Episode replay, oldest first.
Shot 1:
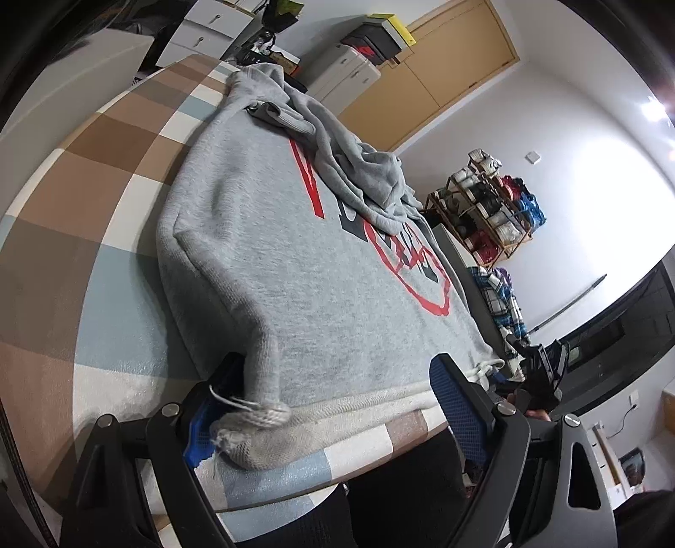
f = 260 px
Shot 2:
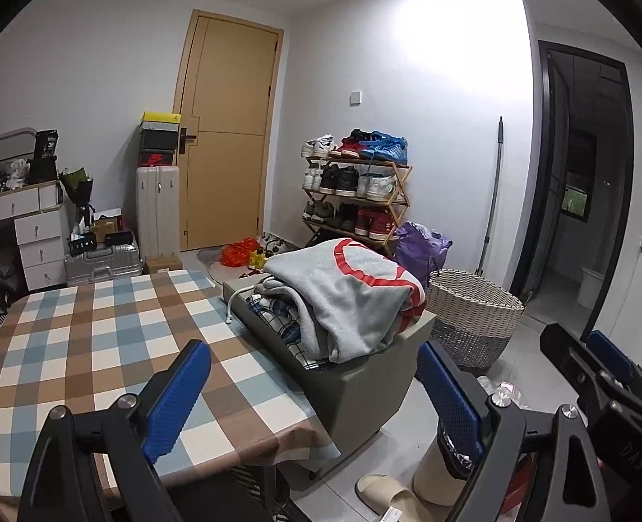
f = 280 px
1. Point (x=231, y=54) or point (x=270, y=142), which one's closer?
Point (x=231, y=54)
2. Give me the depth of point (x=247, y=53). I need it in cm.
174.1 cm
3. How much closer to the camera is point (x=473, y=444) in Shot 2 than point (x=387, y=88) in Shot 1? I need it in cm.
144.8 cm
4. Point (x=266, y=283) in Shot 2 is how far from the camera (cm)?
43.2 cm
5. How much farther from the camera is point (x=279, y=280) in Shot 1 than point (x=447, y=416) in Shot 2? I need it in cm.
8.4 cm
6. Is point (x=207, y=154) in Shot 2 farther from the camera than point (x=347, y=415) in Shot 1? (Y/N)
Y
